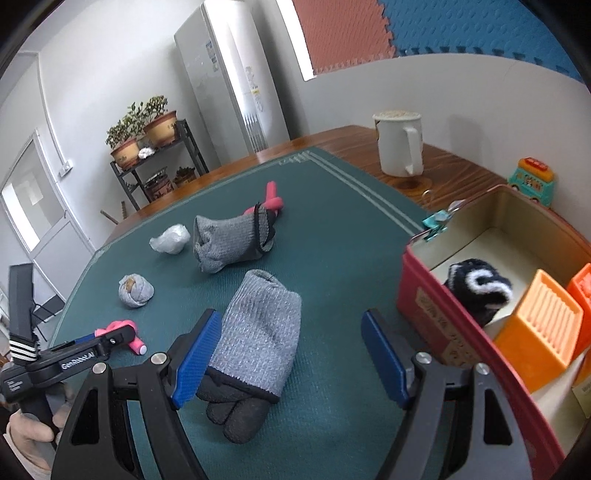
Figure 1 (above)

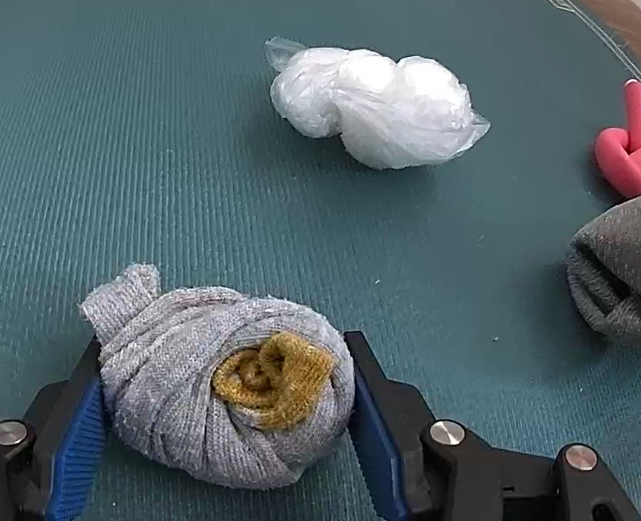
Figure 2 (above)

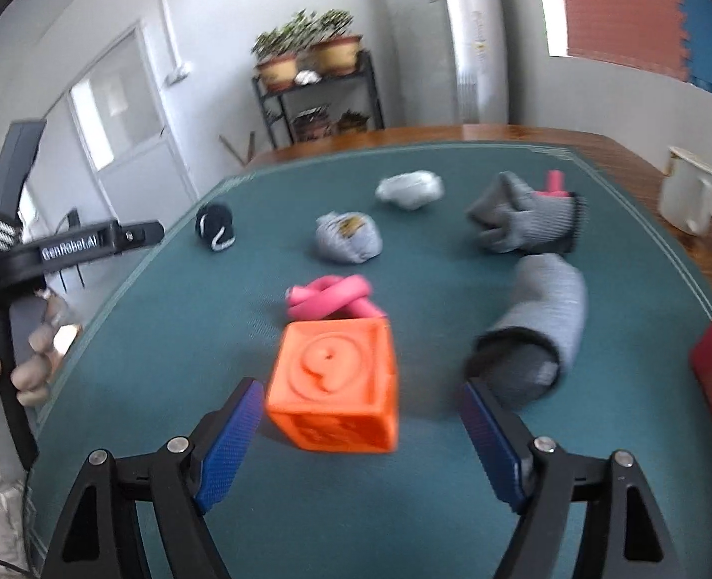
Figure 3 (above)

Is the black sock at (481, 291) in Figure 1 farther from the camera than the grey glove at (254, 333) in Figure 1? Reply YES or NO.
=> NO
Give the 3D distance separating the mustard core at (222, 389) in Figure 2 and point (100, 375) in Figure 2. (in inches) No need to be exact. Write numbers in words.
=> one inch
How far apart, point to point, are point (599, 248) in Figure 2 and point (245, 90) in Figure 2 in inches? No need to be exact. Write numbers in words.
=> six inches
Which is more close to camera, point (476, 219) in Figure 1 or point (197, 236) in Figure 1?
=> point (476, 219) in Figure 1
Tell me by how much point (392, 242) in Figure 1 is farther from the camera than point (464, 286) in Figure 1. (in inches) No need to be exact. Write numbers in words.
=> five inches
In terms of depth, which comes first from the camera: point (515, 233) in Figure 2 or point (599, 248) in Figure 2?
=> point (599, 248) in Figure 2
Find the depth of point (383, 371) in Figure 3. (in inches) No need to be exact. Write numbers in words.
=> five inches
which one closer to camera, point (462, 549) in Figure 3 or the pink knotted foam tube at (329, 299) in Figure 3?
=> point (462, 549) in Figure 3
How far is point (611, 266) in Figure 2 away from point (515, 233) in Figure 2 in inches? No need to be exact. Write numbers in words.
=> two inches
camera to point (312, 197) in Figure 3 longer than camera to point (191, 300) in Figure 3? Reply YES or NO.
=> YES
